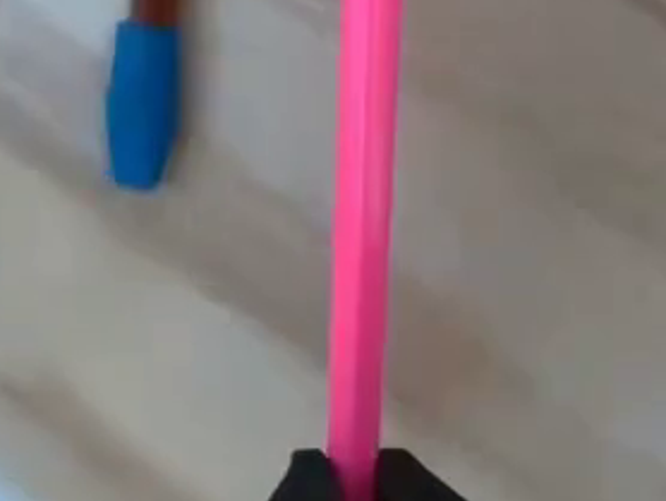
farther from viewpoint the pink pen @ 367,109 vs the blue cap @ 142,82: The blue cap
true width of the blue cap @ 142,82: 1 cm
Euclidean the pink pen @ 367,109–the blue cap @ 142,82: 4 cm
